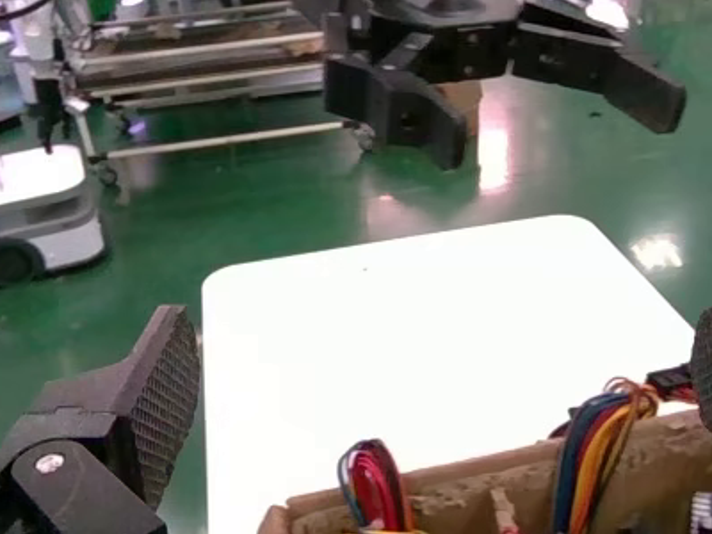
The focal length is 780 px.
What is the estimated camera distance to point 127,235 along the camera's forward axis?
2.485 metres

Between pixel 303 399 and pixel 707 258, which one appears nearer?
pixel 303 399

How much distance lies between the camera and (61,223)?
2.204m

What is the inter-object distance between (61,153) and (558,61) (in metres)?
2.178

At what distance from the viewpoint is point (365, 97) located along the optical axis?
11.55 inches

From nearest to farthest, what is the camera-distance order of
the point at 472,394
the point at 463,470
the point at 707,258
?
the point at 463,470
the point at 472,394
the point at 707,258

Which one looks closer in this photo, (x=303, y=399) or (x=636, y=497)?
(x=636, y=497)

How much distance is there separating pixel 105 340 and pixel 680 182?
183.2 centimetres

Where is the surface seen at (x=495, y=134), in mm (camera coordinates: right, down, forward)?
(534, -503, 2947)

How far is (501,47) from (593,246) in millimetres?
745

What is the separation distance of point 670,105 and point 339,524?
0.241 meters

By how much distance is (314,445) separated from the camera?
2.505 ft

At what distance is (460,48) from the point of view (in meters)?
0.336

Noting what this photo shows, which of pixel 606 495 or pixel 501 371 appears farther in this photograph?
pixel 501 371

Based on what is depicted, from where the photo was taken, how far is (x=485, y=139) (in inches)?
114.70

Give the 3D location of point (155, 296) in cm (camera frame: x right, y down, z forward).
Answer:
(-55.1, 8.2, 217.3)

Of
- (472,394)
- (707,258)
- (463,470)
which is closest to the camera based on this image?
(463,470)

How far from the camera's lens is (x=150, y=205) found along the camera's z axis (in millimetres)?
2660

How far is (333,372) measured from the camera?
0.861 metres

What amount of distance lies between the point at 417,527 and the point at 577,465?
87mm

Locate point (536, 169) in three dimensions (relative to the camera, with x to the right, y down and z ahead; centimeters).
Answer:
(62.4, -33.3, 265.9)

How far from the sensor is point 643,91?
1.001 ft

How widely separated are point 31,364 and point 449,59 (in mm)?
1838
